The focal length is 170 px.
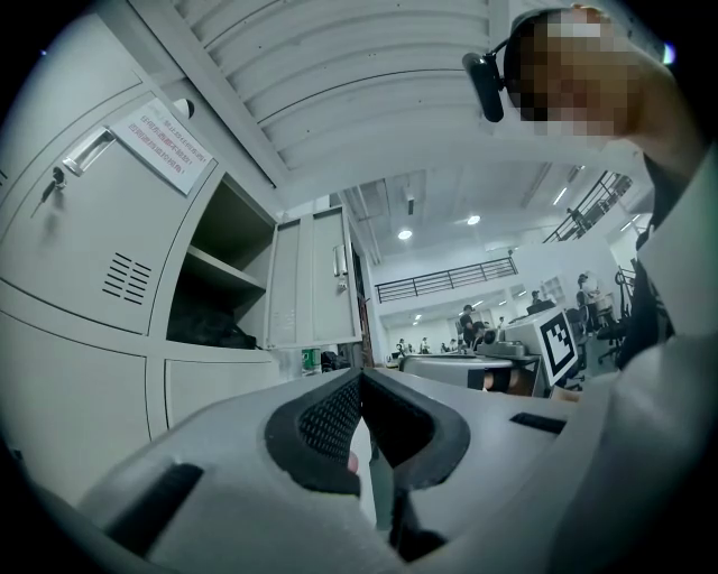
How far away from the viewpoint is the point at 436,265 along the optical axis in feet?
18.05

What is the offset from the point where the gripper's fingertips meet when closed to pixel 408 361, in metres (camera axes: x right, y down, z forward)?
(0.039, 0.020, 0.037)

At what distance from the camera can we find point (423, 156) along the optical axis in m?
1.10

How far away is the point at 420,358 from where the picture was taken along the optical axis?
145mm

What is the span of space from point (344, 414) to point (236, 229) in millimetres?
671

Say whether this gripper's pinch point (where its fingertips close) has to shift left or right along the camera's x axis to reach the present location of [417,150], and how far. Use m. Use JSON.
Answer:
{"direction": "right", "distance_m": 0.454}

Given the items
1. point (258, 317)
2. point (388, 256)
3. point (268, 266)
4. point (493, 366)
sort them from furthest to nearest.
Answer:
point (388, 256)
point (268, 266)
point (258, 317)
point (493, 366)

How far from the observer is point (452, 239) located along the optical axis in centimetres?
535.1

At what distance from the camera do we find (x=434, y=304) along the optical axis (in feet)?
17.51

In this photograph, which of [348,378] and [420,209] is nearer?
[348,378]

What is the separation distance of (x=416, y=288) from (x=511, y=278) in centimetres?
340.5

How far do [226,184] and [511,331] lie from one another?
657 mm

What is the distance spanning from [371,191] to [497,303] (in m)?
5.44

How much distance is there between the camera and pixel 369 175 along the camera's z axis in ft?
3.98

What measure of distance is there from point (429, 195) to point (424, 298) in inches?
126.27

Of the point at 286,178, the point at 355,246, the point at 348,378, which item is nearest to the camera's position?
the point at 348,378

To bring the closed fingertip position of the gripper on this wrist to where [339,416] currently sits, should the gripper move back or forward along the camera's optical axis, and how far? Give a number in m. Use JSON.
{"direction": "back", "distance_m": 0.034}

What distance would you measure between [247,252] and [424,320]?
568.9cm

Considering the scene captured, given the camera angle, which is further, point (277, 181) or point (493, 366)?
point (277, 181)

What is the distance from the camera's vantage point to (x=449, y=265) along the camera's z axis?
539.3cm

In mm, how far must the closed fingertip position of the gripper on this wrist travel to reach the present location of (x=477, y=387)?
105

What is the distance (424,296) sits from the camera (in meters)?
5.46

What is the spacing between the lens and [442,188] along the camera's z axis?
3.66 metres

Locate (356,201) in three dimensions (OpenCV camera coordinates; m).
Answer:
(-0.061, -2.057, 3.965)

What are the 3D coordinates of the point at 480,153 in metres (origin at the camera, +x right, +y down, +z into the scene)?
(1.011, -1.086, 1.010)

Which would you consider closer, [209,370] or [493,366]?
[493,366]

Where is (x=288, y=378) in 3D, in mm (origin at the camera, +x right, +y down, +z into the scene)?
(-206, 281, 443)
